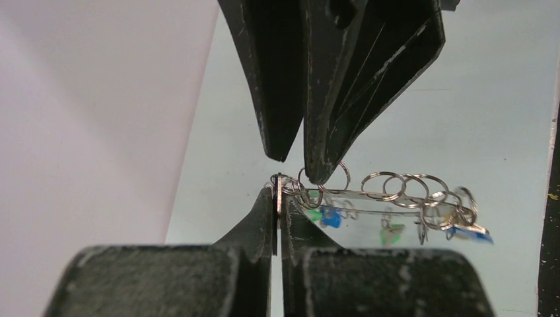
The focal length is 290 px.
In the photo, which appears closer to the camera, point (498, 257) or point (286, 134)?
point (286, 134)

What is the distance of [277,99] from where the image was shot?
0.425 ft

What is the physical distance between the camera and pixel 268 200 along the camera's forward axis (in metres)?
0.124

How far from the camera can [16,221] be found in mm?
528

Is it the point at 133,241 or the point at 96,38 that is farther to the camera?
the point at 133,241

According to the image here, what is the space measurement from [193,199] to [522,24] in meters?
0.657

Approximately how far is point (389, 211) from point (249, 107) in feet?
1.208

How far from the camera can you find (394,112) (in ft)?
1.304

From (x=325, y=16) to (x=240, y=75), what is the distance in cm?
61.0

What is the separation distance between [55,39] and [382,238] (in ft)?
2.258

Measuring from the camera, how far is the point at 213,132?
68.5 cm

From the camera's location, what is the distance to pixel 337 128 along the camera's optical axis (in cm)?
11.7

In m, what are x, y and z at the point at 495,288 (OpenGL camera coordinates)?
(0.219, -0.133, -0.289)

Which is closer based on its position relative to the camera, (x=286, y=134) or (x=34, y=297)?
(x=286, y=134)

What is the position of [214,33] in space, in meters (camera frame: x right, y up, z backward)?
(-0.186, 0.347, -0.783)

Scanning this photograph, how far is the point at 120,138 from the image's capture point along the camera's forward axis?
0.644 metres

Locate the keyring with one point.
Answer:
(373, 194)

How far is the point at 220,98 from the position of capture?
2.279 feet
